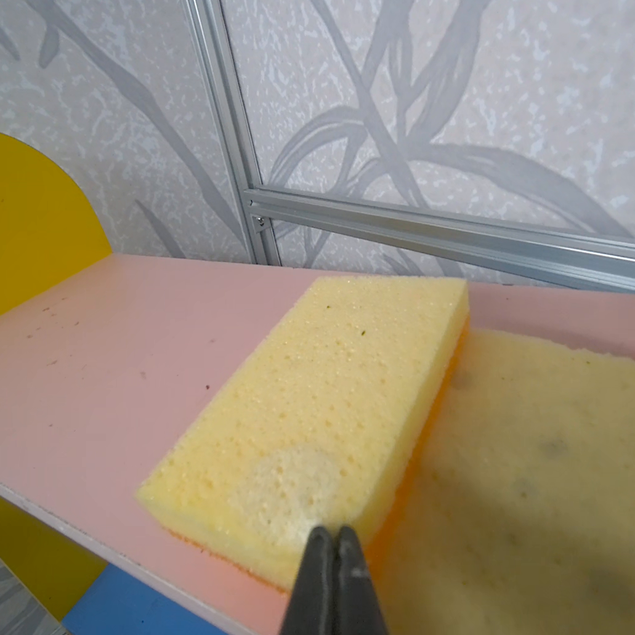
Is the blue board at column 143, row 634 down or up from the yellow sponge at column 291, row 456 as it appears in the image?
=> Down
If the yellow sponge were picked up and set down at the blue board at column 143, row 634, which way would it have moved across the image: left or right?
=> Left
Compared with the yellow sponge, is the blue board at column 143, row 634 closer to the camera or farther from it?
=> Farther
